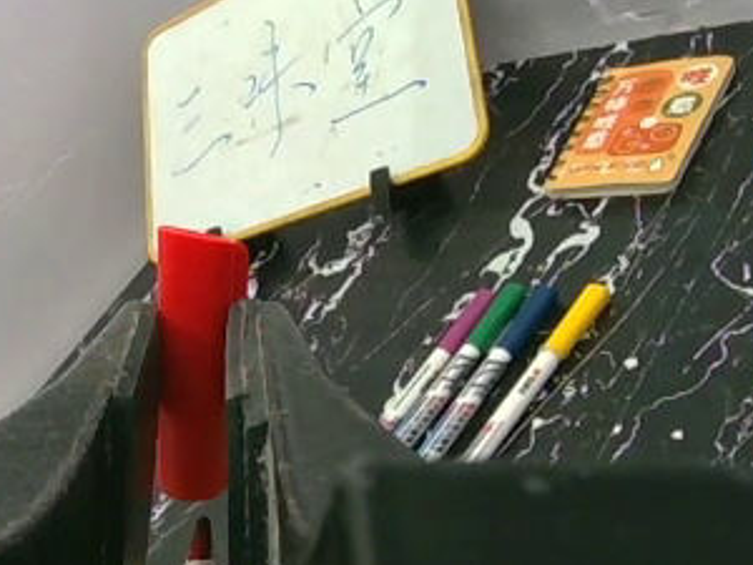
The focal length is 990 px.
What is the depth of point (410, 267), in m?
0.60
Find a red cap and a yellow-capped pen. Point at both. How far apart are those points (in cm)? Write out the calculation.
Red cap: pixel (202, 267), depth ≈ 14.3 cm
Yellow-capped pen: pixel (591, 300), depth ≈ 46.7 cm
Offset in the image plane ≈ 17.2 cm
Depth offset = 46.7 − 14.3 = 32.4 cm
Total distance = √(offset in the image plane² + depth offset²) = √(17.2² + 32.4²) = 36.7 cm
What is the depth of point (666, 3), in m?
0.63
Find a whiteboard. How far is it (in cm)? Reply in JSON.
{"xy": [330, 71], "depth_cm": 70.0}
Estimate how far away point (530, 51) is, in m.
0.71
